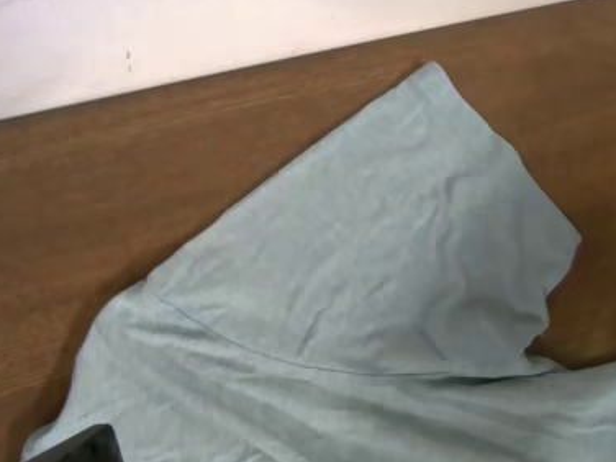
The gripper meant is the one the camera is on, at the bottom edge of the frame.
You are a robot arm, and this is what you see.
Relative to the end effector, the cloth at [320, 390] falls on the left.
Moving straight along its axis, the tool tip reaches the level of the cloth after 17 cm.
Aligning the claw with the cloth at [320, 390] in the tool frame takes 4 cm left and 13 cm down.
